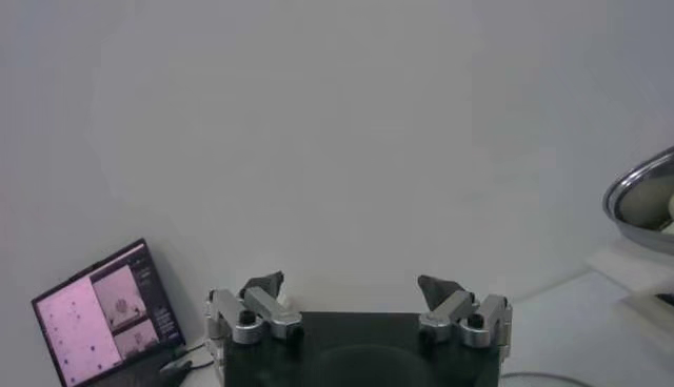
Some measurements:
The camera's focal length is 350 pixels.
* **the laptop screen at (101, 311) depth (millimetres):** 794
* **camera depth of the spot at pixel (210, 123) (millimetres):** 720
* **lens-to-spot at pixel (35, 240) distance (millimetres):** 845
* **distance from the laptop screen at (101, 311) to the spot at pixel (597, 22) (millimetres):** 1149
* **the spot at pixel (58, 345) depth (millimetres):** 838
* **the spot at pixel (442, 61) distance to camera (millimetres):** 625
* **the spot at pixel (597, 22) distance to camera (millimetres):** 570
